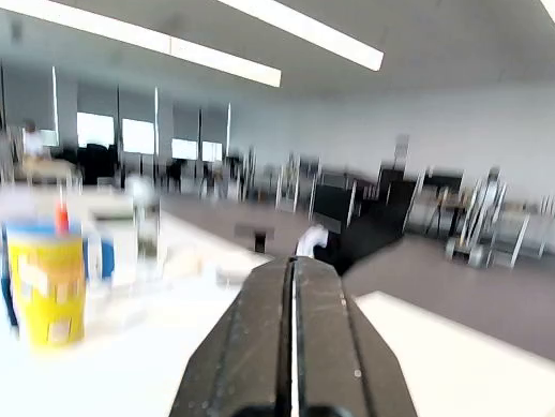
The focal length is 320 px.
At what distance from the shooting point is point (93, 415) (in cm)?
35.7

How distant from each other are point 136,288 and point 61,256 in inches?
11.19

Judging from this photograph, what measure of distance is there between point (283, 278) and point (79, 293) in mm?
491

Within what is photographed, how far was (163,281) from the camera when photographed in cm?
74.8

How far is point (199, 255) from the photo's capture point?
0.910 meters

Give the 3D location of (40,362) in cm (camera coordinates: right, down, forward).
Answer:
(-32.2, 21.0, 43.3)

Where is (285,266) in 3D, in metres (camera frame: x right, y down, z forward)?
(0.002, 0.015, 0.084)

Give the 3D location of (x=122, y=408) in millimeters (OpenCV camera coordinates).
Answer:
(-184, 238, 371)

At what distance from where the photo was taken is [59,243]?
427mm

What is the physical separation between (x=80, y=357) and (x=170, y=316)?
16.7 cm

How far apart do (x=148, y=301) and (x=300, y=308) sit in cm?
65.9

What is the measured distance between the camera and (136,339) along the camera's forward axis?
51.3 cm

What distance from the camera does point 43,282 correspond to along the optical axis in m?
0.426

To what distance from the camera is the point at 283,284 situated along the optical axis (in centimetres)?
7.5

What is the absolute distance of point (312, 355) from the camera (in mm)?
56

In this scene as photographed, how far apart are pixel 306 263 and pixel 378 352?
0.035 metres

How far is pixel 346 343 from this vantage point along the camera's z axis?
0.058m
